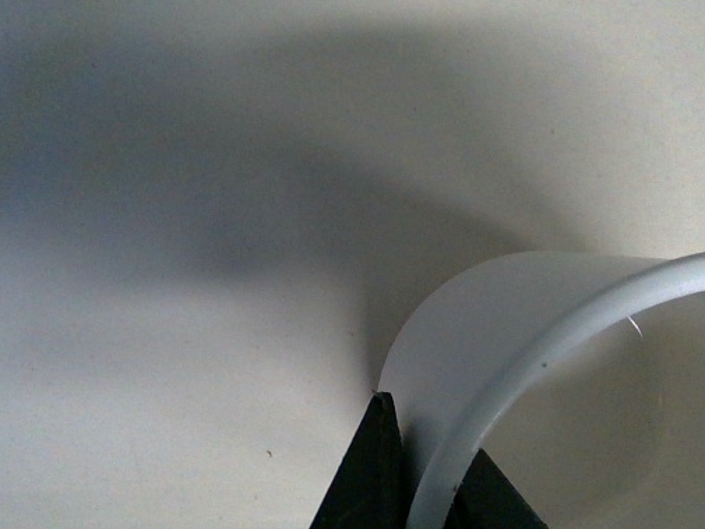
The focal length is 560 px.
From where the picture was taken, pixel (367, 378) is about one hundred fifty-five millimetres away.
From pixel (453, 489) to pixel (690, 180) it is one hundred thirty-four millimetres.
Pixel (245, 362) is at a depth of one hundred fifty-four millimetres.
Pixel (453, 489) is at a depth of sixty-eight millimetres.
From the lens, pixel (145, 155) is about one hundred fifty-four millimetres away.
